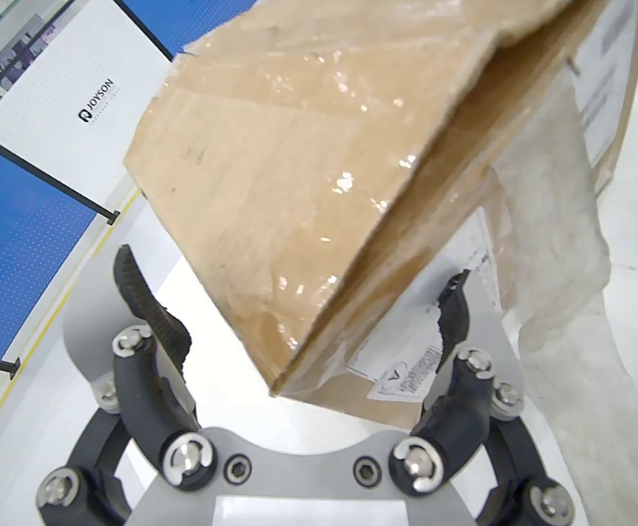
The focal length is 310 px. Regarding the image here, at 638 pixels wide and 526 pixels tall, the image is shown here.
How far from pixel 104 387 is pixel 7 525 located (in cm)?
232.6

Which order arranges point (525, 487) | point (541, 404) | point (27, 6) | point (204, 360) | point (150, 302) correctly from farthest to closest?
point (27, 6) > point (204, 360) > point (541, 404) > point (150, 302) > point (525, 487)

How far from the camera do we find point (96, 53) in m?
2.071

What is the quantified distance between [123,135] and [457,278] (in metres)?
2.987

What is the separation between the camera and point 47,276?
86.11 inches

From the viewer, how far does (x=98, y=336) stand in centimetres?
8.2

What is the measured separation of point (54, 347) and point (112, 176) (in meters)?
1.379

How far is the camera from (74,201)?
2.203 m

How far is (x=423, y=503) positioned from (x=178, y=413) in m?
0.055

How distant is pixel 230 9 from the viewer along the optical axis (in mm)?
2789

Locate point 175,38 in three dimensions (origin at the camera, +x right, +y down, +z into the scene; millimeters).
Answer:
(-1259, -1979, 2498)

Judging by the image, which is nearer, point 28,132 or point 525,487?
point 525,487

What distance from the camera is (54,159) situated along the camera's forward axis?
6.685 ft

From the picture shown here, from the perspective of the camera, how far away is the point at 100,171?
2.302 metres

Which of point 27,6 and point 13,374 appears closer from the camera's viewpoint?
point 13,374

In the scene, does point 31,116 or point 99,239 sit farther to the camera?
point 99,239

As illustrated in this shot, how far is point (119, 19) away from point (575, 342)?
3.242 m

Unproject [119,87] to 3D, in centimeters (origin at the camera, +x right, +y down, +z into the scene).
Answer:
(-158.7, -140.6, 225.4)

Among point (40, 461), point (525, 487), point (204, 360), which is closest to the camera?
point (525, 487)

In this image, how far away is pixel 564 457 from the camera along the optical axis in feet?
0.540

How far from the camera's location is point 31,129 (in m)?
1.889

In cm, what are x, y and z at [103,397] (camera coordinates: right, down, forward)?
(-5.5, 3.5, 7.4)
